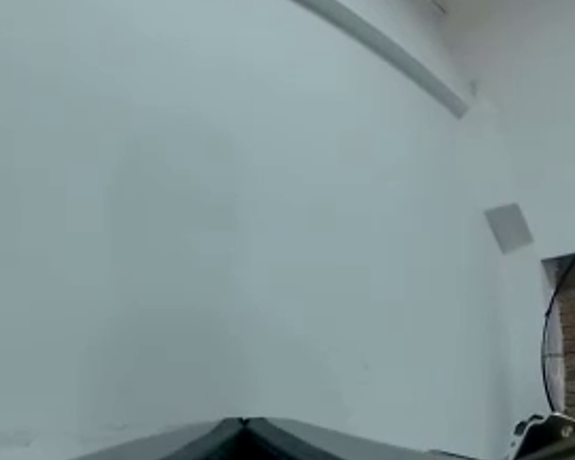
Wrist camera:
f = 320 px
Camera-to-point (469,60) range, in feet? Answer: 5.2 ft.
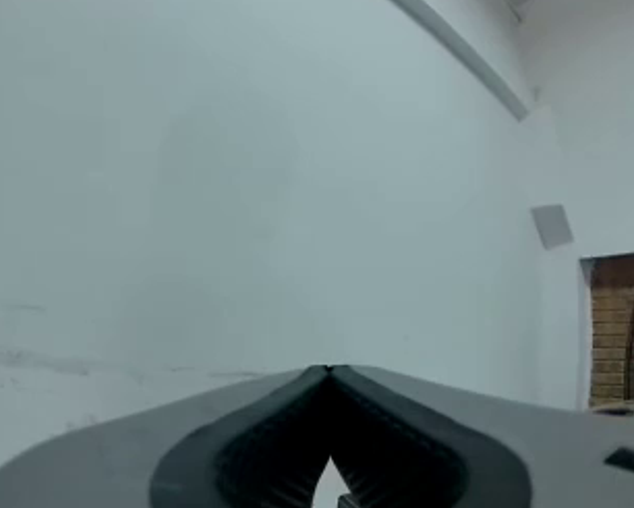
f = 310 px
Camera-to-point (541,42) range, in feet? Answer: 4.4 ft.
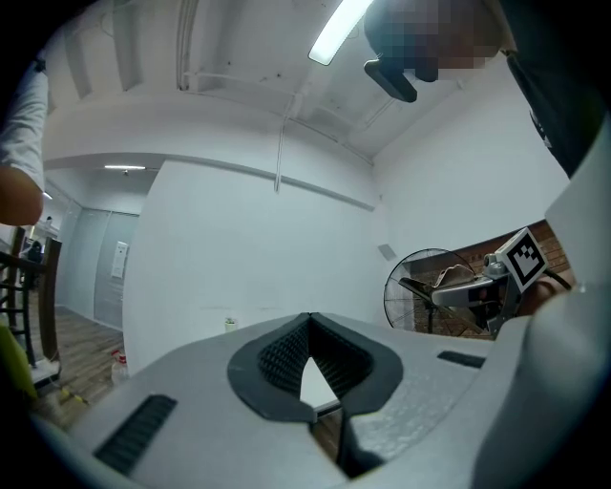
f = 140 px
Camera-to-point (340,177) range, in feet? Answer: 5.1 ft.
